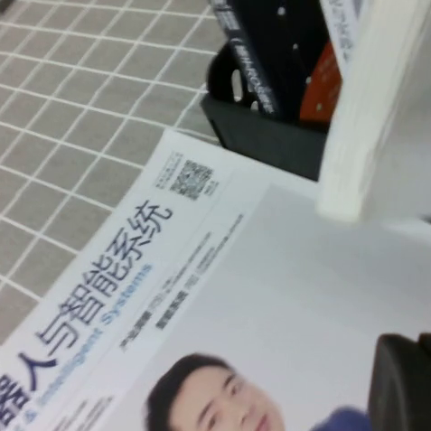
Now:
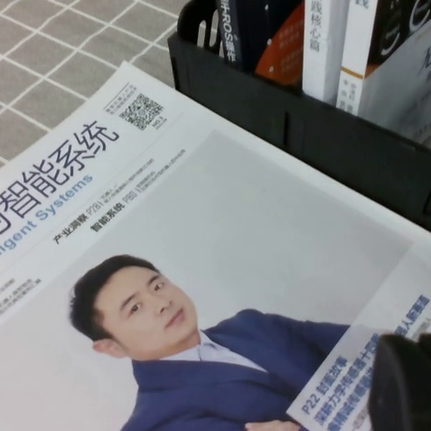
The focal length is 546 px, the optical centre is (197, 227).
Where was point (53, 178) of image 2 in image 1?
[113, 274]
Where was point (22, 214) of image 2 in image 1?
[87, 321]
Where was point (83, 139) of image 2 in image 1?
[137, 224]
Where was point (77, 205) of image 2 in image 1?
[139, 301]
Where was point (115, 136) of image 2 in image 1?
[168, 214]
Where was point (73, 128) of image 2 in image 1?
[126, 213]
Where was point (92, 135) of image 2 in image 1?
[145, 218]
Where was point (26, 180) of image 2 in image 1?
[88, 281]
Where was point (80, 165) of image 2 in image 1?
[138, 254]
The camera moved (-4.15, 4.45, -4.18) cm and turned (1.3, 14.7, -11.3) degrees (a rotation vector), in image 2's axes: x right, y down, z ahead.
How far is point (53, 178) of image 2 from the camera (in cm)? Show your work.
Match in image 1: (113, 274)
Lens distortion: small
Corrected for the turn = (113, 274) rotated by (-1.3, -14.7, 11.3) degrees = (-49, 257)
Disparity in x = -49 - 53 = -102 px
Pixels from centre = -49 - 197 = -246 px
Depth = (focal length · move right - pixels from centre · move ahead) / disparity = (546 · (-4.15) - (-246) · (-4.18)) / (-102) = (-2265.9 - 1028.28) / (-102) = -3294.18 / (-102) = 32.3 cm
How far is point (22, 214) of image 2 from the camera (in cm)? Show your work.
Match in image 1: (87, 321)
Lens distortion: small
Corrected for the turn = (87, 321) rotated by (-1.3, -14.7, 11.3) degrees = (-90, 303)
Disparity in x = -90 - 22 = -112 px
Pixels from centre = -90 - 197 = -287 px
Depth = (focal length · move right - pixels from centre · move ahead) / disparity = (546 · (-4.15) - (-287) · (-4.18)) / (-112) = (-2265.9 - 1199.66) / (-112) = -3465.56 / (-112) = 30.9 cm
